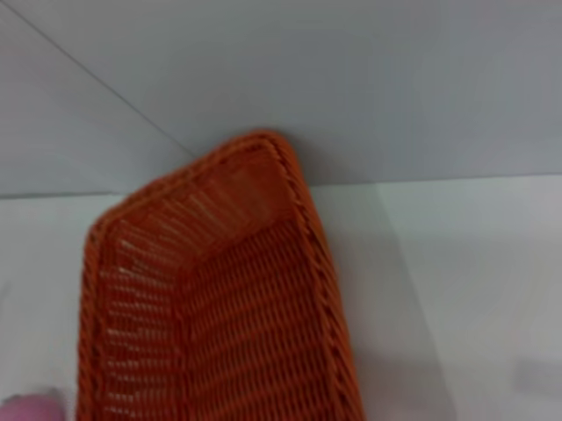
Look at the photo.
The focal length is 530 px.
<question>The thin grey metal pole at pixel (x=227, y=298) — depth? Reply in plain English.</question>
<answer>I can't see the thin grey metal pole here.</answer>
<question>Check whether the distance from the camera to the spot at (x=351, y=132) exceeds 58 cm.</question>
<answer>No.</answer>
